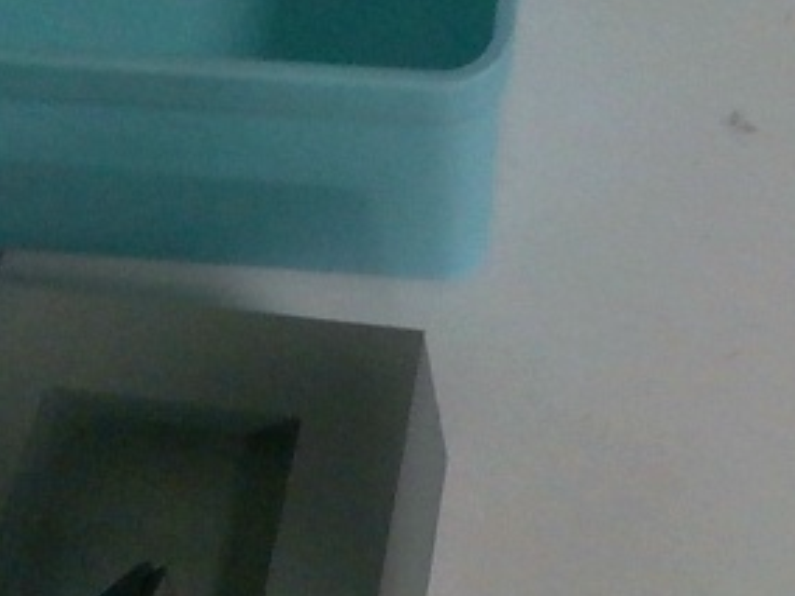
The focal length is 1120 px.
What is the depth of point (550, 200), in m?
0.319
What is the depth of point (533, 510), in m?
0.282
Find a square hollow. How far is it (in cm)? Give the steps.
Position in the image: (127, 479)
Edges: (6, 511), (269, 566)
Size in the image = √((269 - 6)² + (566 - 511)²) = 269 px
Real size ≈ 4.9 cm
Distance = focal length × real size / size in the image = 1120 × 4.9 / 269 = 20.4 cm
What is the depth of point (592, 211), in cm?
31.7
